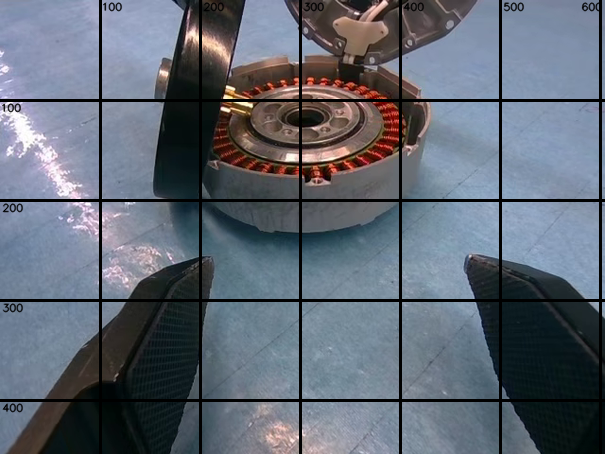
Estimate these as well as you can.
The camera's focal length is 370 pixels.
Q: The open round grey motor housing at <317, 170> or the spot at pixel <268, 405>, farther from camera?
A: the open round grey motor housing at <317, 170>
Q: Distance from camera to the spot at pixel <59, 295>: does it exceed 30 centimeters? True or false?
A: false
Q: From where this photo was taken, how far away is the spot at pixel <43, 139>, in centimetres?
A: 20 centimeters
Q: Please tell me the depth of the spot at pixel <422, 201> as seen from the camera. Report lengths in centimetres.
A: 16 centimeters
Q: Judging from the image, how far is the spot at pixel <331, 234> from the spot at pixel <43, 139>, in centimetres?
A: 17 centimeters
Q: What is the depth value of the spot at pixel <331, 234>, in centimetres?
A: 15 centimeters
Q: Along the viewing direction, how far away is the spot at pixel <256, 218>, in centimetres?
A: 13 centimeters
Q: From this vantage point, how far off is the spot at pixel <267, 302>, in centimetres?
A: 12 centimeters
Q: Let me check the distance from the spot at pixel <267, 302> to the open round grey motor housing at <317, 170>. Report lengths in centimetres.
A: 5 centimeters
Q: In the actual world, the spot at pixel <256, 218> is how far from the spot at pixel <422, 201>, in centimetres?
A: 7 centimeters
